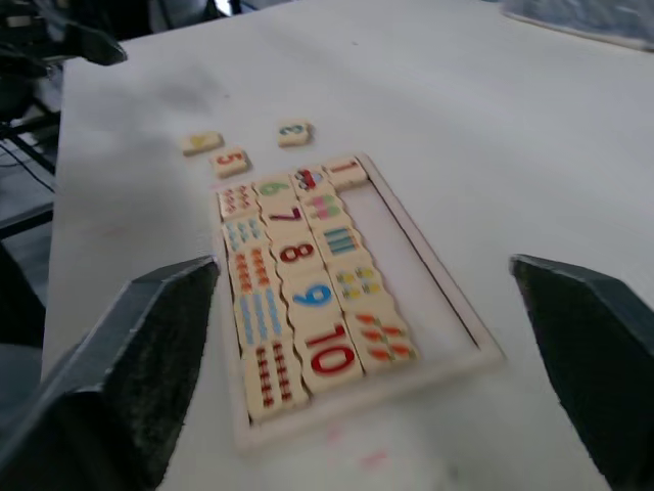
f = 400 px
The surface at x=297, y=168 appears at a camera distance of 32.0cm.
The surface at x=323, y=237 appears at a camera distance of 25.4cm.
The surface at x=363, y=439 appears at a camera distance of 16.7cm.
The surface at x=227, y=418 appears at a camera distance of 18.0cm.
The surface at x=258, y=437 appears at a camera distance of 17.2cm.
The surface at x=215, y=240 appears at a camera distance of 26.8cm.
